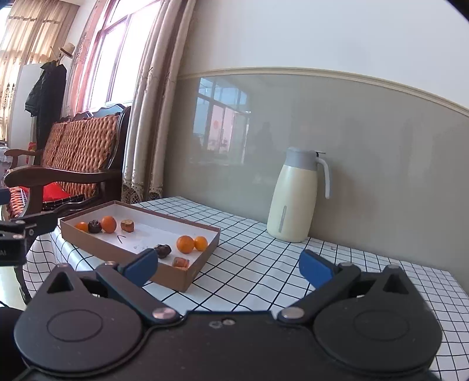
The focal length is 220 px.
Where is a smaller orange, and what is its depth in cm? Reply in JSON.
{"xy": [184, 243], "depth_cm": 45.7}
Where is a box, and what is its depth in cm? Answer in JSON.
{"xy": [155, 228], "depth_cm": 56.1}
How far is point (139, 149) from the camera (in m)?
0.86
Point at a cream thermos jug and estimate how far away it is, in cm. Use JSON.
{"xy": [293, 200], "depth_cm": 59.3}
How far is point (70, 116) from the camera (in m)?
1.54
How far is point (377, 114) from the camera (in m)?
0.54
